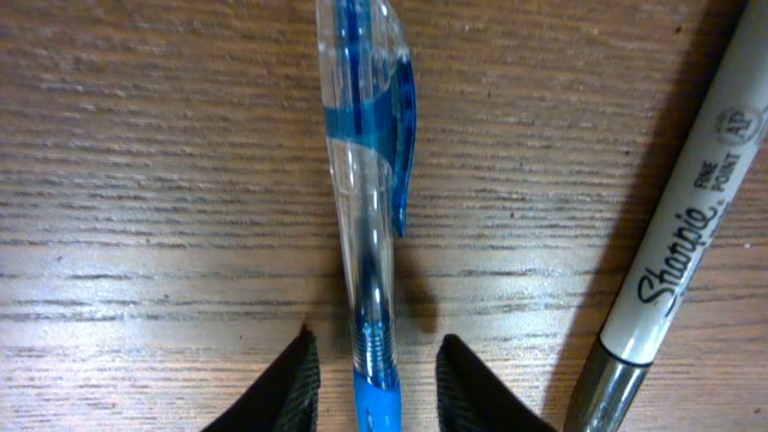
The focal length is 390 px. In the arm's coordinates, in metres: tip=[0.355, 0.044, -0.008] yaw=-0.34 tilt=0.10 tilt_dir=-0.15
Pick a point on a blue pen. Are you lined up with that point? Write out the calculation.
Blue pen: pixel (366, 72)
Spot straight below the gripper: (381, 354)
Error right in the image ~ -0.003 m
Error up in the image ~ 0.066 m
Image right, in the arm's axes = (cos(yaw), sin(yaw)) = (cos(-0.34), sin(-0.34)) = (0.943, -0.333)
Image up, in the arm's axes = (-sin(yaw), cos(yaw)) = (0.333, 0.943)
Move = error right * image right + error up * image up = -0.003 * (0.943, -0.333) + 0.066 * (0.333, 0.943) = (0.019, 0.063) m
Goal = tip + move = (0.355, 0.044) + (0.019, 0.063) = (0.374, 0.107) m
Distance to move = sqrt(0.019**2 + 0.063**2) = 0.066 m
Lined up (within 0.02 m)? 0.066 >= 0.02, so no
